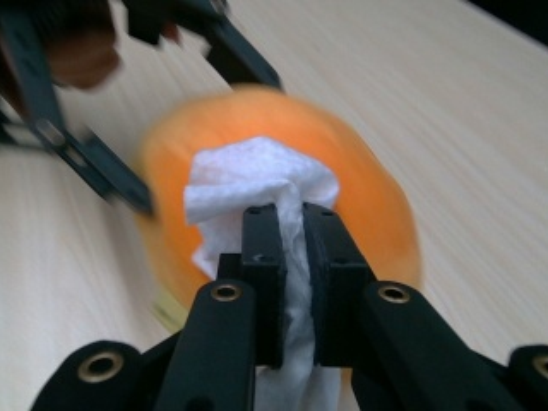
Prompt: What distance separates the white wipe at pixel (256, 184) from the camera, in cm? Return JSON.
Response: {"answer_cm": 9.9}

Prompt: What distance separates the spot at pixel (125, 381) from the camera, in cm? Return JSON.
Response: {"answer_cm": 5.1}

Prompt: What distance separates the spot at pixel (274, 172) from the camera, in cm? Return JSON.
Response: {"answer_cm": 10.5}

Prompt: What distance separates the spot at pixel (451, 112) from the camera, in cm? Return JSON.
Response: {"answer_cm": 34.1}

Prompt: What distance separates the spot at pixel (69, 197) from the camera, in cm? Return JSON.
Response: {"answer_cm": 23.3}

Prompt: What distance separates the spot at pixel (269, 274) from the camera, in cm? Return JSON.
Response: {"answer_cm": 7.3}

